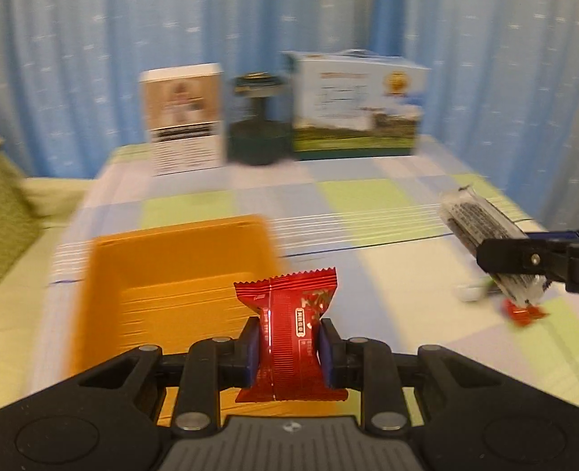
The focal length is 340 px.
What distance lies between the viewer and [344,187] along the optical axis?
580 mm

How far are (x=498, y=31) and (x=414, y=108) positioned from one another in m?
0.41

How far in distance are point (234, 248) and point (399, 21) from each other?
712mm

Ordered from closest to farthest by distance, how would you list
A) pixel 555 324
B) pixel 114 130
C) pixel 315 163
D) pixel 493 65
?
pixel 555 324, pixel 315 163, pixel 493 65, pixel 114 130

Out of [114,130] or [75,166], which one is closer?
[114,130]

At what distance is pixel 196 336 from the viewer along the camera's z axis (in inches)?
13.17

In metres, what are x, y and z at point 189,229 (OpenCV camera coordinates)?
(-0.113, -0.007, 0.370)

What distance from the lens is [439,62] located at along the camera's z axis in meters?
0.74

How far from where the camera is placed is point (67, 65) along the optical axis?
825 mm

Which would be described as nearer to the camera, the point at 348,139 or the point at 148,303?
the point at 148,303

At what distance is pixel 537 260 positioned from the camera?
0.439ft

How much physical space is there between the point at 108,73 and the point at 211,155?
555mm

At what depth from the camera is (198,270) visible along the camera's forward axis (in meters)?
0.39

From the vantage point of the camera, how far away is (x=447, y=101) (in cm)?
80.2

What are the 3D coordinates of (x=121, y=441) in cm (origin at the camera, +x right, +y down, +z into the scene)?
(-3.2, 3.9, 4.9)

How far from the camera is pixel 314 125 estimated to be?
2.019 feet

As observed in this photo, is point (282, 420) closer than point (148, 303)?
Yes

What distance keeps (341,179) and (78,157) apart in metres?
0.98

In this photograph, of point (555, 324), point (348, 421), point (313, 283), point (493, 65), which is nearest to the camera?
point (348, 421)

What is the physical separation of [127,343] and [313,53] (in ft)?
1.94

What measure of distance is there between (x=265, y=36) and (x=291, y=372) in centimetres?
87.9

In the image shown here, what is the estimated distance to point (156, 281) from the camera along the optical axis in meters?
0.38

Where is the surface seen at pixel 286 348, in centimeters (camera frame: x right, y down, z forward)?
(-0.1, 4.6, 13.4)
